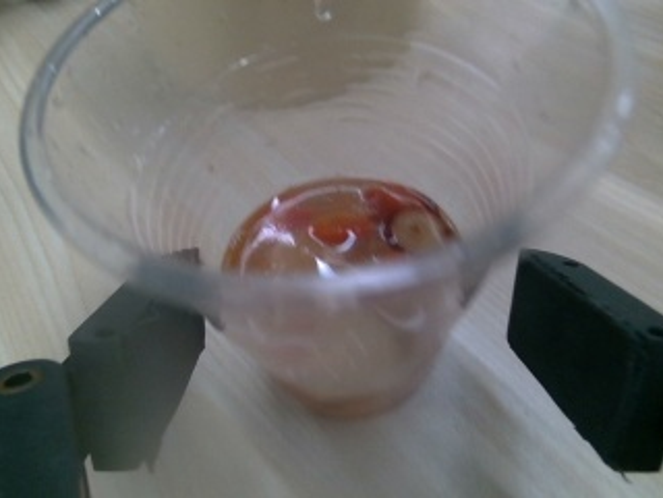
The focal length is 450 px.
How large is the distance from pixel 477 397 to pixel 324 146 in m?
0.107

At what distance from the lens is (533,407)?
0.401ft

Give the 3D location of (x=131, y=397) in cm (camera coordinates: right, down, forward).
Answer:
(-3.0, 2.3, 6.7)

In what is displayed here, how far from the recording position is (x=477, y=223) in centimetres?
14.7

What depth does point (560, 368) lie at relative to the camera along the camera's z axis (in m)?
0.083

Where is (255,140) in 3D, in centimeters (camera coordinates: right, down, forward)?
(-3.1, -4.4, 18.3)

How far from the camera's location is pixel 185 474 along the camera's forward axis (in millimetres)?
119

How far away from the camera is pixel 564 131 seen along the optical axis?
17.1cm

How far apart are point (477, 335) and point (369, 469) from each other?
1.93 inches

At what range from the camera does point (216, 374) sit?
0.133 metres

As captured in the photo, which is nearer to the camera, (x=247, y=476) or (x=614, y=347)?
(x=614, y=347)

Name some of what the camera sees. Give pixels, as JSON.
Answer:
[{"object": "cup", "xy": [336, 208]}]

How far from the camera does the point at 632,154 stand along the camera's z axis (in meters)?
0.165

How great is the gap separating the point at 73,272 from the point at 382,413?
116 mm

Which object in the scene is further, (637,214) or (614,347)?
(637,214)

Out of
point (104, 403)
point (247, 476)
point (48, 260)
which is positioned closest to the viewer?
point (104, 403)

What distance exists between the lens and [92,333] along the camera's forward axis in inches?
2.58

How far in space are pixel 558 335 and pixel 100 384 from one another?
0.077 meters
